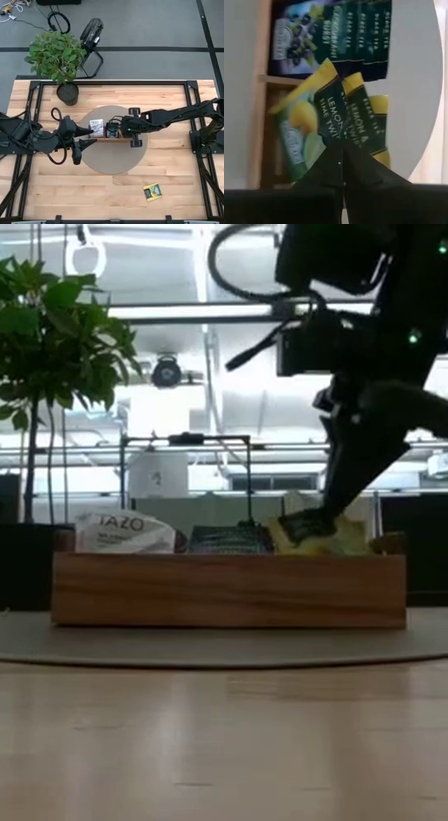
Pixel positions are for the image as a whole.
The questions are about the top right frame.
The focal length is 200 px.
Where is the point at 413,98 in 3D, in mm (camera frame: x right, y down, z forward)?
(89, -15, 241)

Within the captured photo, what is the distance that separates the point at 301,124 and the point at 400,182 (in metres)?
0.079

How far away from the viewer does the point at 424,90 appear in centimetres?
24.7

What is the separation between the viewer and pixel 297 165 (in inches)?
4.92

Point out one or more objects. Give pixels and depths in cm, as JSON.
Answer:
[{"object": "yellow-green packet", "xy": [308, 125], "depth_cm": 12.7}]

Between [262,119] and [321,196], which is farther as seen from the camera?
[262,119]

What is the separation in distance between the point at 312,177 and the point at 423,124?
21.3 centimetres

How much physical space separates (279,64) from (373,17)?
7.6 centimetres

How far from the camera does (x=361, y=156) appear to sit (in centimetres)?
8.3

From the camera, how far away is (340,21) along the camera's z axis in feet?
0.460

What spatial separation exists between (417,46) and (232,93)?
0.208 m

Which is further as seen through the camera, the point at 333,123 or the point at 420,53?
the point at 420,53

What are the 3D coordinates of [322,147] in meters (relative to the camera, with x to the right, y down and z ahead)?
(-0.008, 0.021, 0.122)

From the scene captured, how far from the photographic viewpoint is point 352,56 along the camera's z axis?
0.452ft

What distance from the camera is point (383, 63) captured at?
13.4cm

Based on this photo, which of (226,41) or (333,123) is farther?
(226,41)

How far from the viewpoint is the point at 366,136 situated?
0.119 metres

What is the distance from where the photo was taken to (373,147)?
4.57 inches
